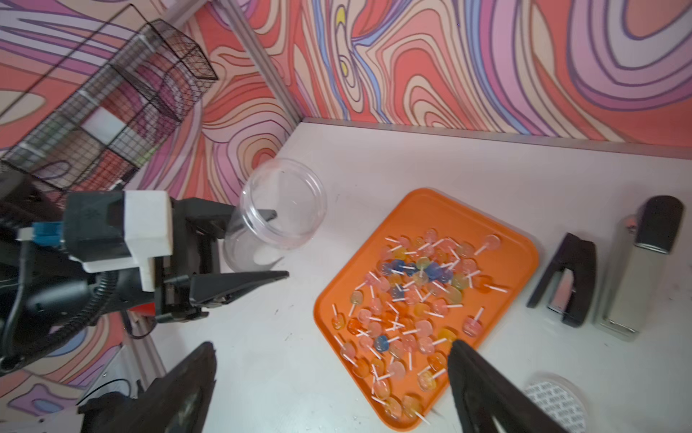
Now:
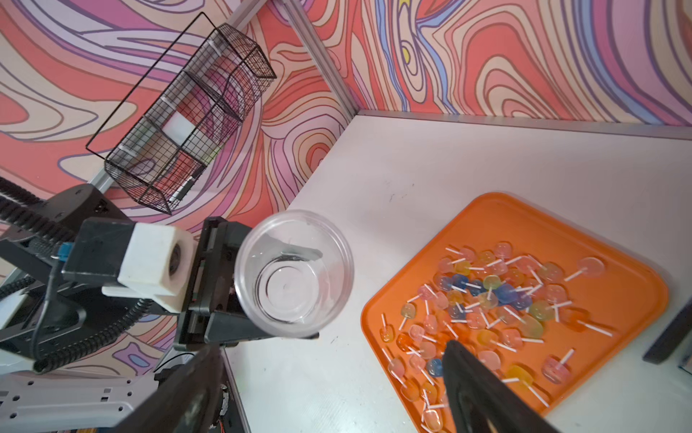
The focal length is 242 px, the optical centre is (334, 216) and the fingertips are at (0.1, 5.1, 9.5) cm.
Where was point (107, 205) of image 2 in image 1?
[40, 196]
